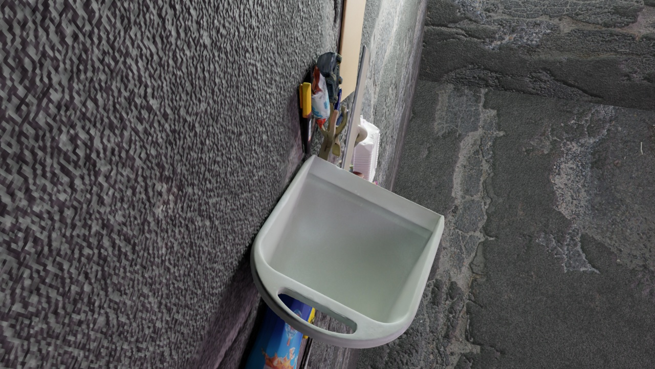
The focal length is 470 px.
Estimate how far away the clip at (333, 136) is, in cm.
75.4
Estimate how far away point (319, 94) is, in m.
0.658
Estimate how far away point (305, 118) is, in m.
0.644
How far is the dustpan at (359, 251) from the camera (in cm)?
58.1
